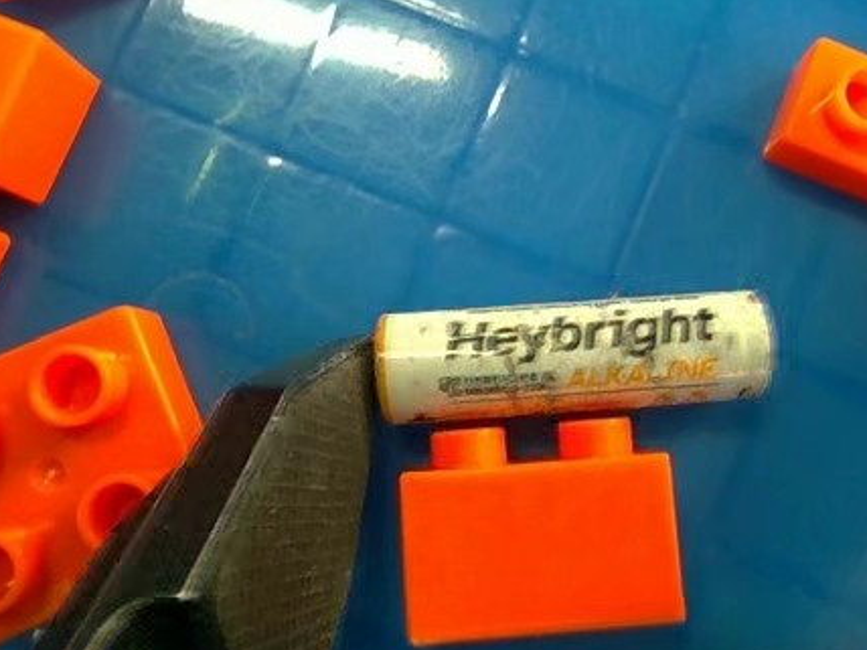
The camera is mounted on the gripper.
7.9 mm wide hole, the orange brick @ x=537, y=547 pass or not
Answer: no
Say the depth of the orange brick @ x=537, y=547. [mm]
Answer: about 90 mm
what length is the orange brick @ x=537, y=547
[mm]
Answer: about 31 mm
